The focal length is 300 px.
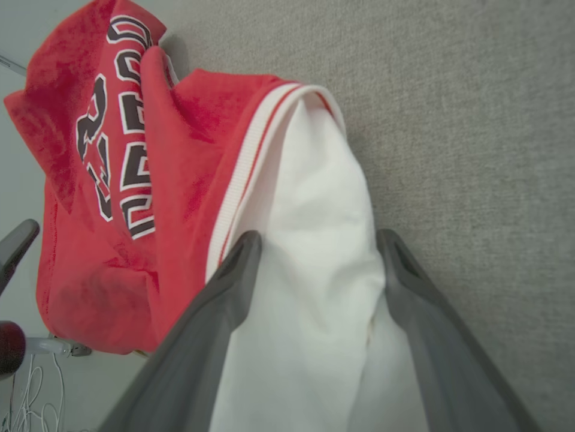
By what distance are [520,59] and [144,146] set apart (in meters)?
0.16

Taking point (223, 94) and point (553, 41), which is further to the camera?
point (223, 94)

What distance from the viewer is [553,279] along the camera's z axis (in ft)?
0.24

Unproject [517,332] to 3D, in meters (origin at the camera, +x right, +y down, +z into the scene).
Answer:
(0.065, 0.033, 0.078)

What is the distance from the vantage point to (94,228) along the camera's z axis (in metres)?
0.23

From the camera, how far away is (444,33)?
0.321ft

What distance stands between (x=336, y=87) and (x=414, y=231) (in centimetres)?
6.8

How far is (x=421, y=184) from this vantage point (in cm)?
9.6

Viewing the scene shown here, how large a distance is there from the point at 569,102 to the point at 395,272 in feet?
0.22

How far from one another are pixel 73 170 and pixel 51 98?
57 millimetres

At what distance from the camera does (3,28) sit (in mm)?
832

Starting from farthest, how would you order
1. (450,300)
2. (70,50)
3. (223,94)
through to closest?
(70,50) → (223,94) → (450,300)

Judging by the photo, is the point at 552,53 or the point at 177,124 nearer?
the point at 552,53

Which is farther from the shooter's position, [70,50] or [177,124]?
[70,50]

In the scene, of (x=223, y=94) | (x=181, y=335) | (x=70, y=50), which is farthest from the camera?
(x=70, y=50)

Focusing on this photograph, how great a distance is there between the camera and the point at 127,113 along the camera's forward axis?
6.38 inches

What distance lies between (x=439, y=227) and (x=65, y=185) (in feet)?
0.95

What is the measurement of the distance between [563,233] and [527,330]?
28 mm

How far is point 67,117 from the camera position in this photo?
0.23 metres

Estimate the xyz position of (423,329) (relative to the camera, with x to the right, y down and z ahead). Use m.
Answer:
(0.032, 0.027, 0.068)

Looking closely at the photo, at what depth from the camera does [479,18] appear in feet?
0.30

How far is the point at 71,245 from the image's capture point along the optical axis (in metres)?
0.25

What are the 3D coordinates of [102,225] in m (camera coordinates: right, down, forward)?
(-0.134, 0.007, 0.220)
